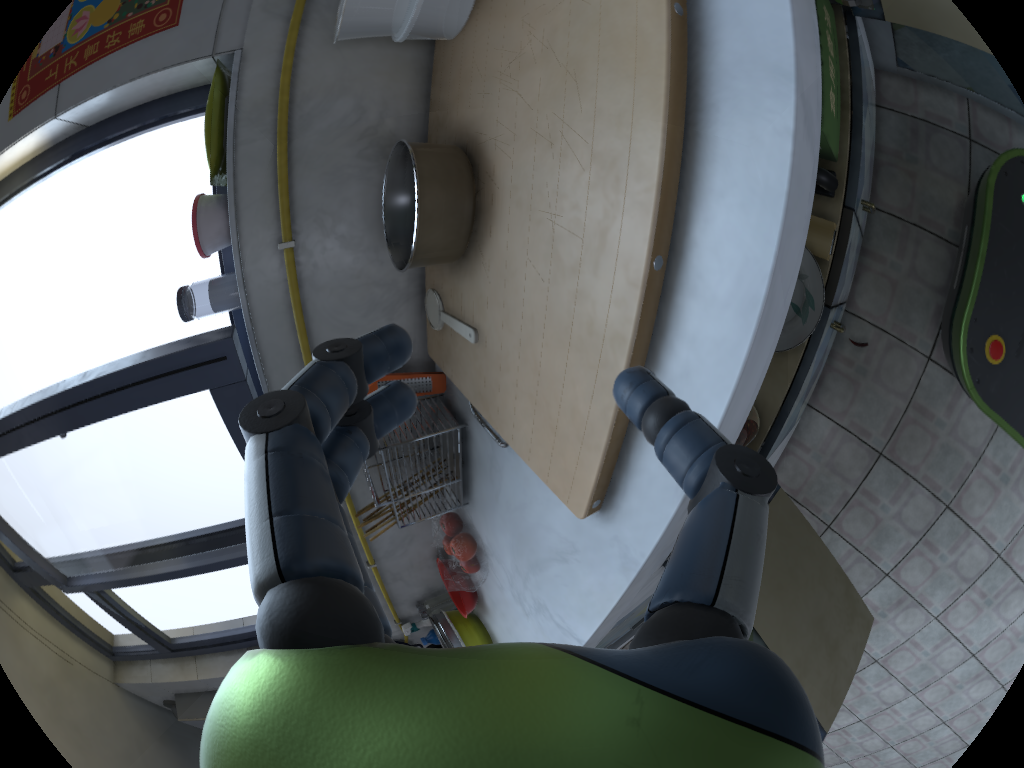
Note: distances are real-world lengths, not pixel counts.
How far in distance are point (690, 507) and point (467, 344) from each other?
436 mm

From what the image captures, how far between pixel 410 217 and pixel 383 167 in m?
0.11

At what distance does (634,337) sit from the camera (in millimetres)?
244

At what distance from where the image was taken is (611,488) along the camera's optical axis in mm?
334

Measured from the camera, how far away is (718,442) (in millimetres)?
85

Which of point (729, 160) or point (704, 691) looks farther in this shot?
point (729, 160)

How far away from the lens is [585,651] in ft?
0.11

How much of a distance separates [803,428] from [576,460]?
0.84 metres

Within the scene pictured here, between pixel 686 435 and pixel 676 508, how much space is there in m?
0.22

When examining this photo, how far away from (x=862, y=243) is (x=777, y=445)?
21.29 inches

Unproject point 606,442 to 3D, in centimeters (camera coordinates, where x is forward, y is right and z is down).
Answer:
(29.3, 8.1, 5.0)

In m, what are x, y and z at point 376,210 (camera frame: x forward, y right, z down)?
(0.511, -0.227, -0.291)

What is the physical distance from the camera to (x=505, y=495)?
22.27 inches

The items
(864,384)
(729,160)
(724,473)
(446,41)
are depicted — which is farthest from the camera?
(864,384)

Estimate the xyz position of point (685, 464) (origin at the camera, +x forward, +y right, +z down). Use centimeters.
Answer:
(8.7, 4.8, 2.2)

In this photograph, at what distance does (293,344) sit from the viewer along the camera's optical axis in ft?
1.76

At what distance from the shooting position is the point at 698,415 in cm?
9.6

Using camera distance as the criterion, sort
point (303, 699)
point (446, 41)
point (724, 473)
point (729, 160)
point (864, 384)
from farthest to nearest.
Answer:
point (864, 384)
point (446, 41)
point (729, 160)
point (724, 473)
point (303, 699)

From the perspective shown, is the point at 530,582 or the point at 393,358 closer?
the point at 393,358

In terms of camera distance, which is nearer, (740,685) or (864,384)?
(740,685)

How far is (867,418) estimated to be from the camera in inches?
21.84

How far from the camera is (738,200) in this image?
0.17 meters

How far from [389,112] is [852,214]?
0.75 meters
